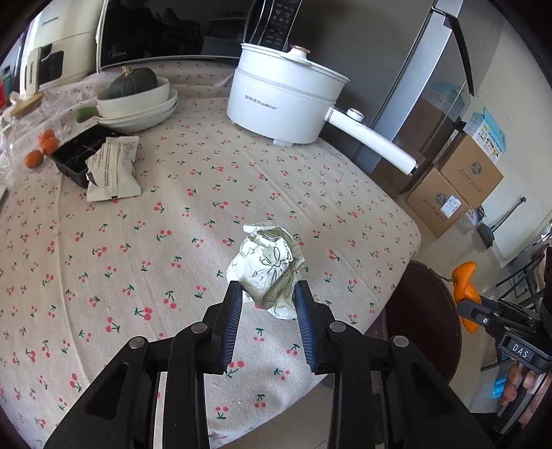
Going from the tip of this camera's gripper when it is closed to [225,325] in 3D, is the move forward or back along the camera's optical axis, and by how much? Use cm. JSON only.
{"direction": "back", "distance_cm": 5.4}

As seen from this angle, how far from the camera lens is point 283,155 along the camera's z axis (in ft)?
1.21

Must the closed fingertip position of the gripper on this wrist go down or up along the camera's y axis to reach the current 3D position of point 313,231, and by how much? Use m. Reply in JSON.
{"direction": "up", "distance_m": 0.037}

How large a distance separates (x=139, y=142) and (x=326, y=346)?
381mm

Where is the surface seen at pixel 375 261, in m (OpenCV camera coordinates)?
(0.144, 0.038, 0.262)

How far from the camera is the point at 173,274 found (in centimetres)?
18.5

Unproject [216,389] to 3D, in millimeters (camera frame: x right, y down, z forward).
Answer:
(-42, 125, 132)

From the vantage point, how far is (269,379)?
145mm

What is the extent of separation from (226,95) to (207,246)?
0.48 metres

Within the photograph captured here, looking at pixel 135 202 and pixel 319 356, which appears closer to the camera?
pixel 319 356

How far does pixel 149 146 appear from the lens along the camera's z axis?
11.15 inches

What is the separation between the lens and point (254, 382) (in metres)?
0.14

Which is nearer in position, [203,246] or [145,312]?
[145,312]

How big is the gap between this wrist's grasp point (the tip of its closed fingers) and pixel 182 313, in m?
0.09

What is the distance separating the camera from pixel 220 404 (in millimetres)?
122

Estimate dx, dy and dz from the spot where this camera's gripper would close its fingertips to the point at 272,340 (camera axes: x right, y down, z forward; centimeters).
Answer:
(0.3, 5.7, 3.5)

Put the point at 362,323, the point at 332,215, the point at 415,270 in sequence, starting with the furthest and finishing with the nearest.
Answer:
the point at 415,270 > the point at 332,215 > the point at 362,323

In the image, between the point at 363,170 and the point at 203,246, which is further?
the point at 363,170

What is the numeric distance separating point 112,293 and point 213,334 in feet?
0.49

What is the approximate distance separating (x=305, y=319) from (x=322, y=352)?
2.0 cm

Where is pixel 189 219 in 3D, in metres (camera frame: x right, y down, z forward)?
(-0.089, -0.015, 0.223)

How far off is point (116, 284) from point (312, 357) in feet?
0.61

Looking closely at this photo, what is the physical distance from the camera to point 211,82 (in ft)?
1.45

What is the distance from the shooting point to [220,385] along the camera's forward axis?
13.5 centimetres

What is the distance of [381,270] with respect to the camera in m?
0.25

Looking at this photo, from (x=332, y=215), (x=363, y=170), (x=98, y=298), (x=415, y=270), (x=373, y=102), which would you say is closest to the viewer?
(x=98, y=298)

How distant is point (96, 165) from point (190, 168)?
0.14 meters
